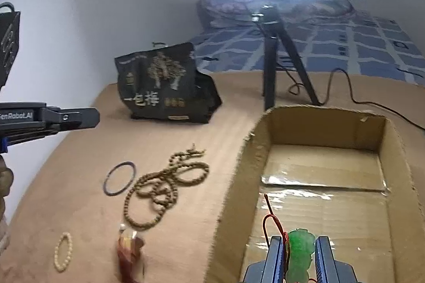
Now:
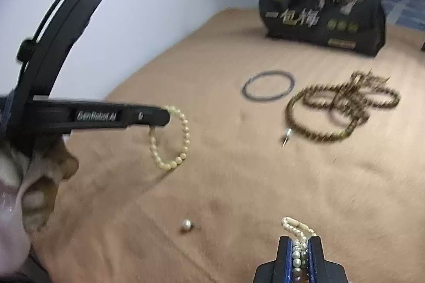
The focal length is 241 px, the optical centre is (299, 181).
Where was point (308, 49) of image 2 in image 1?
[155, 129]
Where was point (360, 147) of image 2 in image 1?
[165, 230]
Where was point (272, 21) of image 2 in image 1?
[130, 103]
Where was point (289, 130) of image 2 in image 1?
[123, 223]
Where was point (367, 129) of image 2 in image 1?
[174, 210]
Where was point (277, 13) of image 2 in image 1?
[131, 98]
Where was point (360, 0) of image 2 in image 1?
[183, 73]
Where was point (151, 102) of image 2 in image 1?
[53, 199]
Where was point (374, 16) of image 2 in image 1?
[193, 88]
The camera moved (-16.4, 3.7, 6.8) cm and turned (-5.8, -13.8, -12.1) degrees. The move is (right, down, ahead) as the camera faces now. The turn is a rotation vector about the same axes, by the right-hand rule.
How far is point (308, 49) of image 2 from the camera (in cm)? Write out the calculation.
Same point in image 1: (155, 129)
Lens distortion: too large to triangulate
Depth by eye ~ 36.9 cm
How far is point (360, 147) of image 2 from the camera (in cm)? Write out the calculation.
Same point in image 1: (165, 230)
Lens distortion: too large to triangulate
Depth by eye ~ 22.9 cm
